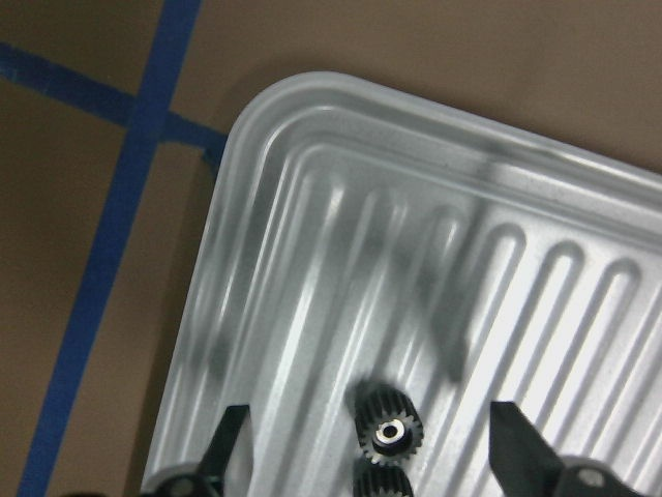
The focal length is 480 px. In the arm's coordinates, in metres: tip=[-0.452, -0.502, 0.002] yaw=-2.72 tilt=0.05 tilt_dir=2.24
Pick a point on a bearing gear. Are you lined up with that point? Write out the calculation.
Bearing gear: at (388, 427)
Where the gripper would land: (368, 421)
Offset right in the image ≈ 0.007 m
Offset up in the image ≈ -0.002 m
Image right, in the arm's axes = (cos(yaw), sin(yaw)) = (cos(-2.72), sin(-2.72)) = (-0.912, -0.409)
Image up, in the arm's axes = (-sin(yaw), cos(yaw)) = (0.409, -0.912)
Move = offset right · image right + offset up · image up = 0.007 · (-0.912, -0.409) + (-0.002) · (0.409, -0.912) = (-0.007, -0.001) m
New position = tip + move = (-0.452, -0.502) + (-0.007, -0.001) = (-0.459, -0.503) m
Distance to move = √((-0.007)² + (-0.001)²) = 0.007 m
Lined up (within 0.02 m)? 0.007 < 0.02, so yes
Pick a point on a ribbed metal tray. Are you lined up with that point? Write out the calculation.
Ribbed metal tray: at (259, 114)
Where the gripper would land: (368, 421)
Offset right in the image ≈ -0.030 m
Offset up in the image ≈ 0.099 m
Image right, in the arm's axes = (cos(yaw), sin(yaw)) = (cos(-2.72), sin(-2.72)) = (-0.912, -0.409)
Image up, in the arm's axes = (-sin(yaw), cos(yaw)) = (0.409, -0.912)
Move = offset right · image right + offset up · image up = -0.030 · (-0.912, -0.409) + 0.099 · (0.409, -0.912) = (0.068, -0.078) m
New position = tip + move = (-0.452, -0.502) + (0.068, -0.078) = (-0.384, -0.580) m
Distance to move = √(0.068² + (-0.078)²) = 0.103 m
Lined up (within 0.02 m)? 0.103 ≥ 0.02, so no
